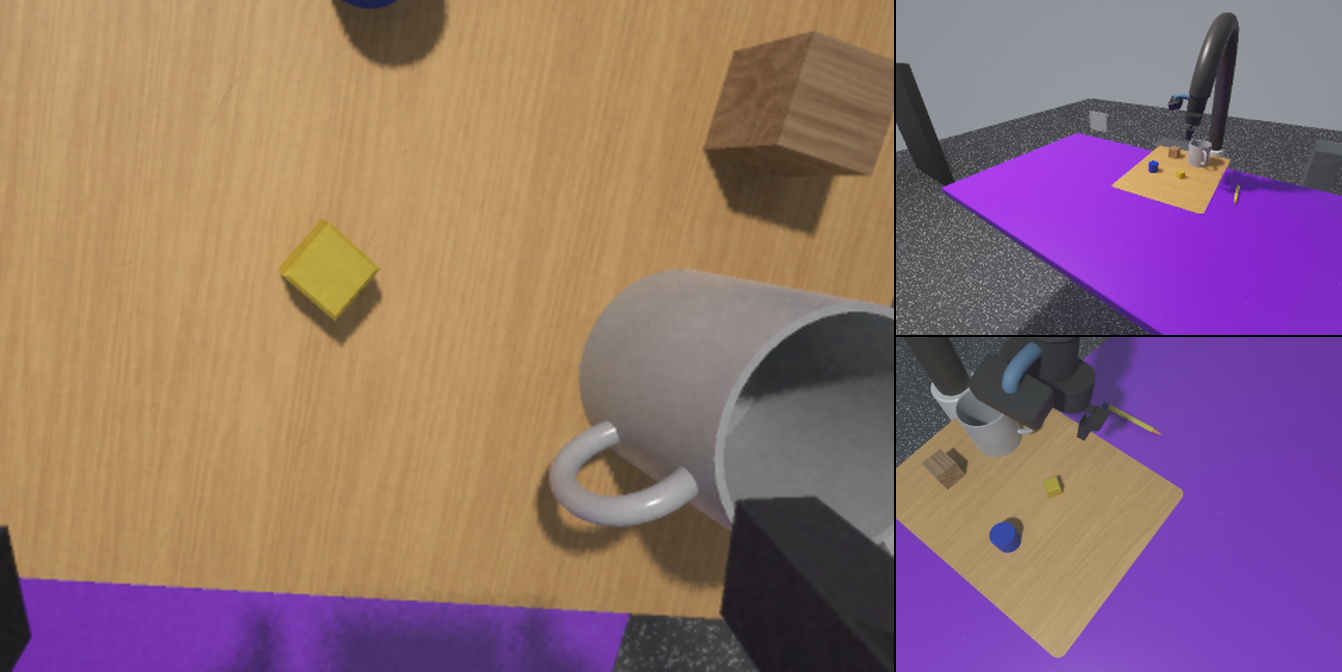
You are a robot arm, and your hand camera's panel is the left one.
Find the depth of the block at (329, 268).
about 25.1cm

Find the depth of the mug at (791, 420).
about 31.6cm

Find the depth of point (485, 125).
about 28.2cm

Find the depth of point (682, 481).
about 24.8cm

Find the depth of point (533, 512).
about 32.3cm

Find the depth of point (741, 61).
about 30.1cm

